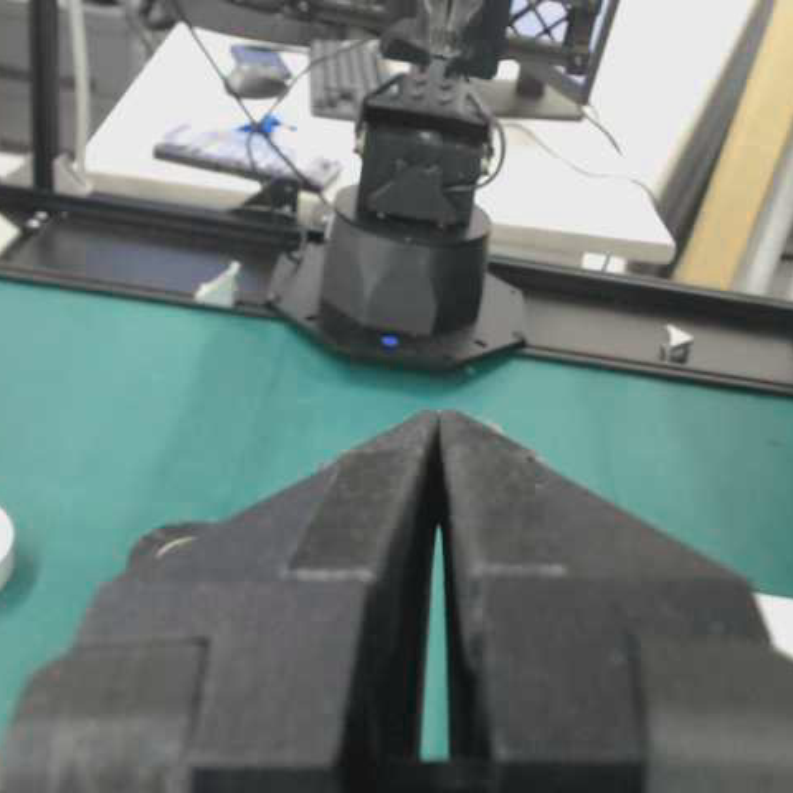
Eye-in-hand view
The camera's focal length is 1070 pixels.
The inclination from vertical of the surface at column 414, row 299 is 1 deg.
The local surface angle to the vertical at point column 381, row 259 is 2 deg.
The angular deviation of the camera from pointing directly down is 60 deg.
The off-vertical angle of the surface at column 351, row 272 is 2 deg.
